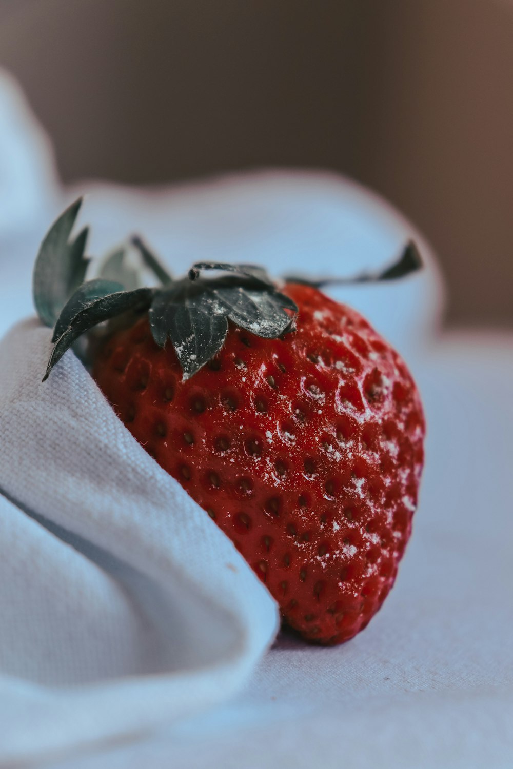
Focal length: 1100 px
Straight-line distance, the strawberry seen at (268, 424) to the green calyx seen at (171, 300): 1.7 centimeters.
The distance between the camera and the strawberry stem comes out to 12.7 centimeters.
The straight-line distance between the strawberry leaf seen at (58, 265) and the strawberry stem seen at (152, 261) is 1.3 centimeters.
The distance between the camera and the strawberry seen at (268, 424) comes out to 10.9 centimeters.
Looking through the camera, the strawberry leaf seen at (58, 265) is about 11.8 centimeters away.
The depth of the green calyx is 11.3 centimeters.
